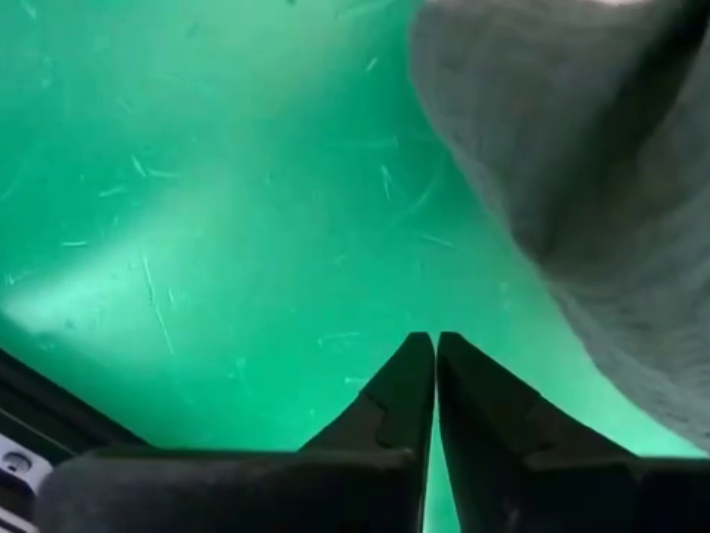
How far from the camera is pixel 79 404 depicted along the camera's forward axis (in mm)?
182

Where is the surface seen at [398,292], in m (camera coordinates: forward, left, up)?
(0.149, -0.014, -0.008)

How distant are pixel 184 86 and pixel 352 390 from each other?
0.11 meters

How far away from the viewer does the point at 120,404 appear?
0.600 ft

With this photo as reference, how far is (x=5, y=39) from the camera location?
0.13 m

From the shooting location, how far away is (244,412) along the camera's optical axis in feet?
0.59

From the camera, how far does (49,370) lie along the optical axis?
0.584 feet

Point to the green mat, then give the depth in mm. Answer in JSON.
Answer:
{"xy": [163, 193], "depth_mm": 142}

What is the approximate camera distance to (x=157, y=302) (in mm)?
161

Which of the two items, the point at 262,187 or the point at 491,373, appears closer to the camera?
the point at 491,373

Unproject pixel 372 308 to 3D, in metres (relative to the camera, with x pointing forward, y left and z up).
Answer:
(0.153, -0.005, -0.013)

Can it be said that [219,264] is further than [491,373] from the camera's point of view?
Yes

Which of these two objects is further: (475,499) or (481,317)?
(481,317)

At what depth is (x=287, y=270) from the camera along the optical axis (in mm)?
149

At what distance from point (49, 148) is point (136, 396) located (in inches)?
3.61

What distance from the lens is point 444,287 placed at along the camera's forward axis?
14.7 cm

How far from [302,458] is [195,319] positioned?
0.14 metres

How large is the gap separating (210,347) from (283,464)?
0.457 feet
